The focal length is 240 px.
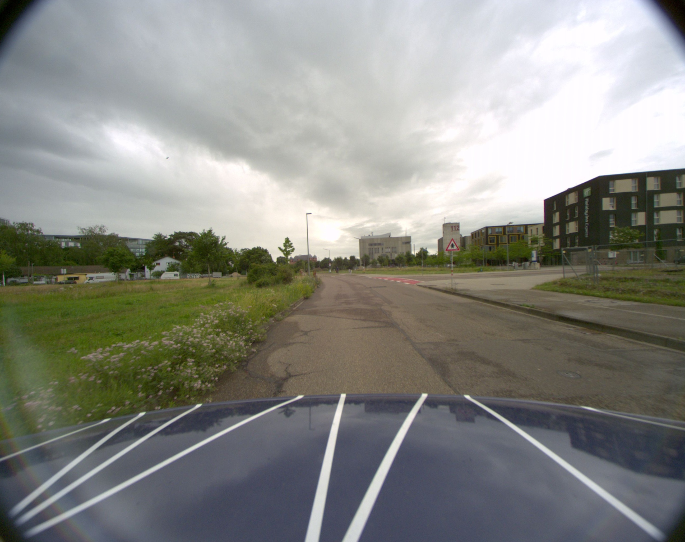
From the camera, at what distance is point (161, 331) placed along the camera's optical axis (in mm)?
6185

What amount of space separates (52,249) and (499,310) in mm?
113416

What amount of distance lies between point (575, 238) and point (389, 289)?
54.7m

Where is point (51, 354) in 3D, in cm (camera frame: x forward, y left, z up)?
(462, 561, -155)

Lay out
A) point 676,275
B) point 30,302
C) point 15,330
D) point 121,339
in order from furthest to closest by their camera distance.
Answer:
point 676,275 → point 30,302 → point 15,330 → point 121,339

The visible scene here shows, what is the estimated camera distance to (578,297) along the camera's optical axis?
9.35m

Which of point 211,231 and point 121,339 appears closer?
point 121,339

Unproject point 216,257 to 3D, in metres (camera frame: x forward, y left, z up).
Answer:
(21.24, 11.26, 1.42)

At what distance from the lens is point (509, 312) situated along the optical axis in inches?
309

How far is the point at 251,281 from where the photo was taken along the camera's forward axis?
22.3 metres

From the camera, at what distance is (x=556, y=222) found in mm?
55813

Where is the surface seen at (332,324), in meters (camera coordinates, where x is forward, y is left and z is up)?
(7.35, 0.36, -1.53)

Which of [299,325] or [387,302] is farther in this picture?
[387,302]

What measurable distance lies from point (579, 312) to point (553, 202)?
6650 cm

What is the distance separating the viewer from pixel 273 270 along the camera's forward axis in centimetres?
2425

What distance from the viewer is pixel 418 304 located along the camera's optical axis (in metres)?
11.0

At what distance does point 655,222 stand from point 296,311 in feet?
219

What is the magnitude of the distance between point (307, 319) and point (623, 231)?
4995 centimetres

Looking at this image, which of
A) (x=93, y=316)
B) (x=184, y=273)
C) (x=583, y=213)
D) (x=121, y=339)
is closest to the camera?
(x=121, y=339)

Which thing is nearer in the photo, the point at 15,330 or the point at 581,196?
the point at 15,330

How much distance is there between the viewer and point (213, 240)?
20.6m

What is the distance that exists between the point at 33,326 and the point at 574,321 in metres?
15.9

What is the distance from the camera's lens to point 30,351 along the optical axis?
4835 millimetres
